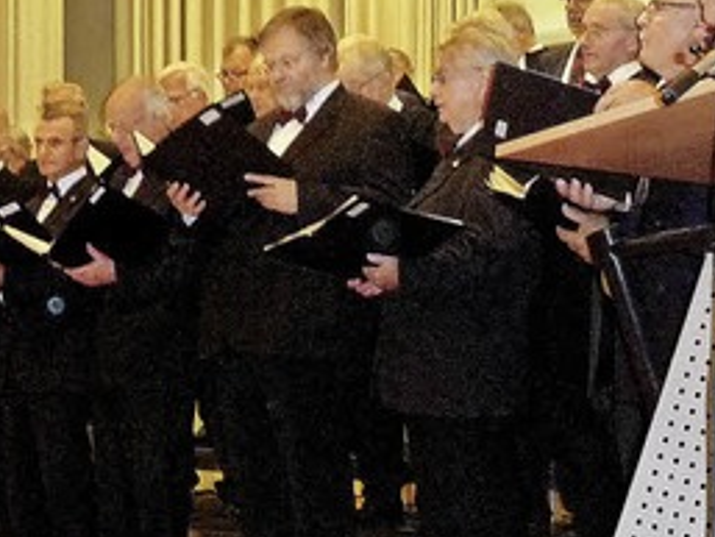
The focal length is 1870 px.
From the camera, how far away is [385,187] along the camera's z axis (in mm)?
4305

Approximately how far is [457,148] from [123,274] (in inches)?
41.6

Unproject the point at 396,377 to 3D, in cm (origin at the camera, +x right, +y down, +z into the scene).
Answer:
(8, 23, 401)

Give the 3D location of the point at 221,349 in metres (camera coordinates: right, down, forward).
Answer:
(-0.32, 0.19, 4.42)

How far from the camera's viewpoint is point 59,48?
8786 millimetres

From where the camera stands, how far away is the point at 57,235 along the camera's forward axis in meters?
4.61

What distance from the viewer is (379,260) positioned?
3.90 meters

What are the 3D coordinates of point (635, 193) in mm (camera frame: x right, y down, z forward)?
(446, -120, 3022)

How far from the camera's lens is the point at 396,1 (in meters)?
8.21

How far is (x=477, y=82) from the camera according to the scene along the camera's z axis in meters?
4.03

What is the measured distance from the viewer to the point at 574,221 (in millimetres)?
3580

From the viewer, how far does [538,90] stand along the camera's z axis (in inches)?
130

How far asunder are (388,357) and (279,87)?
2.48ft

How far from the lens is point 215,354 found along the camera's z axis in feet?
14.6
